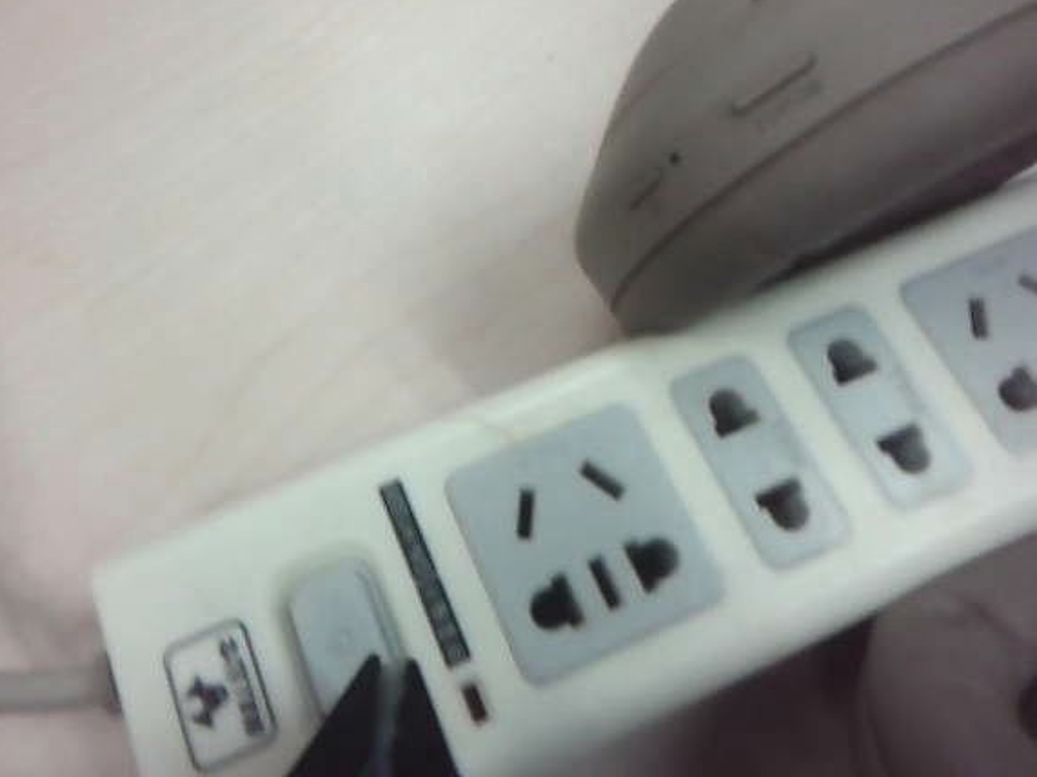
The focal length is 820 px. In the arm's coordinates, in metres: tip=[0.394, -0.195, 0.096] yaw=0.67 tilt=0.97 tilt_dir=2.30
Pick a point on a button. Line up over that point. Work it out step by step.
Button: at (340, 618)
Where the gripper would land: (441, 704)
Gap right in the picture ≈ -0.012 m
Gap up in the picture ≈ 0.009 m
Picture right, in the arm's axes = (cos(yaw), sin(yaw)) = (cos(0.67), sin(0.67)) = (0.784, 0.621)
Picture up, in the arm's axes = (-sin(yaw), cos(yaw)) = (-0.621, 0.784)
Move = gap right · picture right + gap up · picture up = -0.012 · (0.784, 0.621) + 0.009 · (-0.621, 0.784) = (-0.015, 0.000) m
New position = tip + move = (0.394, -0.195) + (-0.015, 0.000) = (0.379, -0.195) m
Length of the move = √((-0.015)² + 0.000²) = 0.015 m
Lined up before the move (within 0.02 m)? 0.015 < 0.02, so yes
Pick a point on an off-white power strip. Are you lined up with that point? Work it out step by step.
Off-white power strip: at (611, 540)
Where the gripper would land: (441, 704)
Gap right in the picture ≈ 0.028 m
Gap up in the picture ≈ 0.021 m
Picture right, in the arm's axes = (cos(yaw), sin(yaw)) = (cos(0.67), sin(0.67)) = (0.784, 0.621)
Picture up, in the arm's axes = (-sin(yaw), cos(yaw)) = (-0.621, 0.784)
Move = gap right · picture right + gap up · picture up = 0.028 · (0.784, 0.621) + 0.021 · (-0.621, 0.784) = (0.009, 0.034) m
New position = tip + move = (0.394, -0.195) + (0.009, 0.034) = (0.403, -0.161) m
Length of the move = √(0.009² + 0.034²) = 0.035 m
Lined up (within 0.02 m)? 0.035 ≥ 0.02, so no
